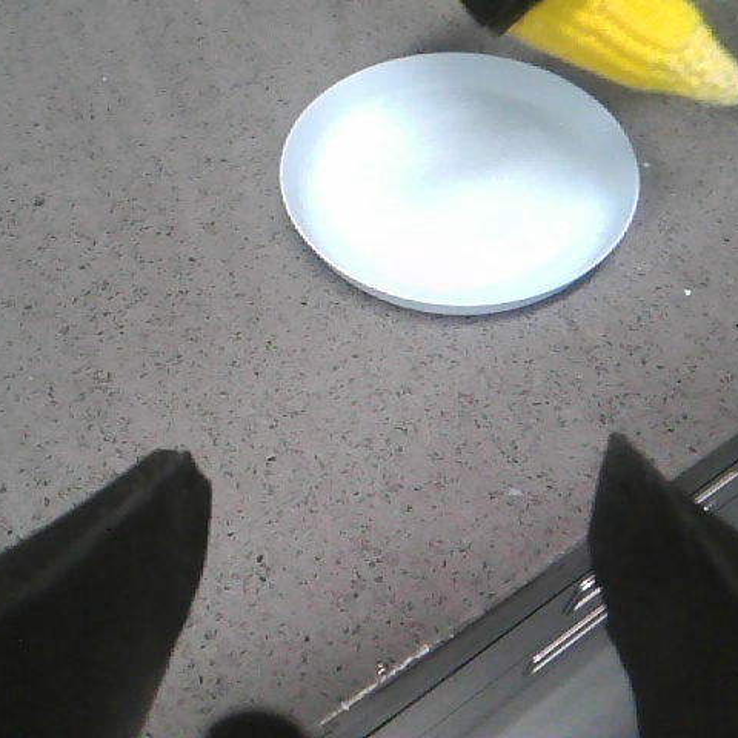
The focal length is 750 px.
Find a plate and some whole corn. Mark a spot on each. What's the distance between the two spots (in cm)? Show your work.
Plate: pixel (458, 183), depth ≈ 40.3 cm
Whole corn: pixel (643, 45), depth ≈ 30.4 cm
Offset across the image ≈ 7.5 cm
Depth offset = 40.3 - 30.4 = 9.9 cm
Distance = √(offset across the image² + depth offset²) = √(7.5² + 9.9²) = 12.4 cm
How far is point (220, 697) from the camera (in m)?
0.265
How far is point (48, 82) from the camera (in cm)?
46.0
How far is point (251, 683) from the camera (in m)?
0.268
